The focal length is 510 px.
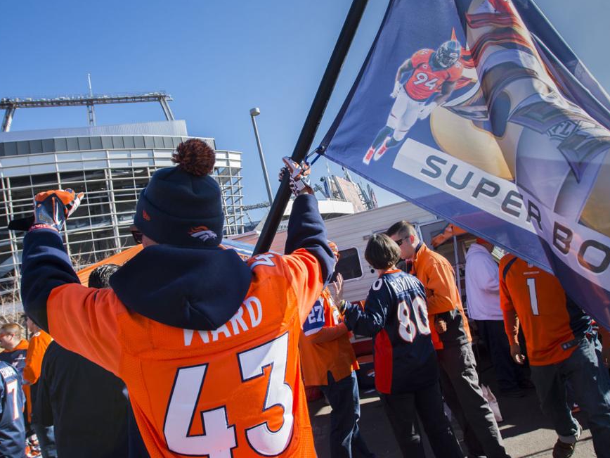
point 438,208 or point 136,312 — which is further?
point 438,208

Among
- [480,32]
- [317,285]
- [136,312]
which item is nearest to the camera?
[136,312]

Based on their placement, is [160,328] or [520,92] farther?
[520,92]

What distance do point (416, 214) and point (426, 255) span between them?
17.6 feet

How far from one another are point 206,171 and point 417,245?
352 centimetres

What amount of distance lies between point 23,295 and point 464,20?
2409 millimetres

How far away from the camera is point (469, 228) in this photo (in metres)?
2.64

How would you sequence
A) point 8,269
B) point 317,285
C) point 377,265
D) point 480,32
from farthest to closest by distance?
1. point 8,269
2. point 377,265
3. point 480,32
4. point 317,285

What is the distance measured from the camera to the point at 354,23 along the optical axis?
218 cm

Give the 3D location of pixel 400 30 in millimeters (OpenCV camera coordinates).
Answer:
(540, -1124, 2878)

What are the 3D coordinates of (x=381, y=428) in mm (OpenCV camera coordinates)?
(942, 2430, 6397)

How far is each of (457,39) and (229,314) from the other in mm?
1968

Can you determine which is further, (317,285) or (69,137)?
(69,137)

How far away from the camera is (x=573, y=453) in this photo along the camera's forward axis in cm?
457

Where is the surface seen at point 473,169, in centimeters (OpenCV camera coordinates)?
(86, -31, 264)

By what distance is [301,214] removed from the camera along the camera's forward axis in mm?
2319

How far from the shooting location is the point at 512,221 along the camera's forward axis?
251cm

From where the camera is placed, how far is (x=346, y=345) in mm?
4716

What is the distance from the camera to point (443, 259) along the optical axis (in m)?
4.99

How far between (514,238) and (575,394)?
197 centimetres

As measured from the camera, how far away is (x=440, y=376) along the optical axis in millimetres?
5145

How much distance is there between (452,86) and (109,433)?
9.01ft

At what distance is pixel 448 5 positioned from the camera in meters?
2.75
